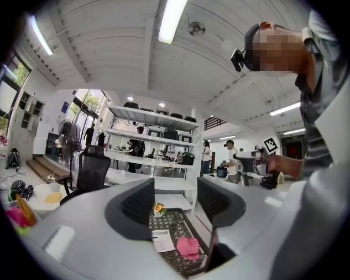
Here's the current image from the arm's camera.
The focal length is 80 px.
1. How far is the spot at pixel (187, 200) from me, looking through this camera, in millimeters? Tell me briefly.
Looking through the camera, the spot at pixel (187, 200) is about 1745 millimeters away.
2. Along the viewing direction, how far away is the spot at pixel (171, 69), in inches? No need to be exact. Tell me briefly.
Seen from the camera, the spot at pixel (171, 69) lies at a depth of 56 inches.
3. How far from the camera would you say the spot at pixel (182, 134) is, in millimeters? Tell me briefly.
The spot at pixel (182, 134) lies at roughly 1694 millimeters from the camera.
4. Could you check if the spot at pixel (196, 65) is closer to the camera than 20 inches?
No.
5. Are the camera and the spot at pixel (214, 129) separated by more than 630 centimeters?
No.
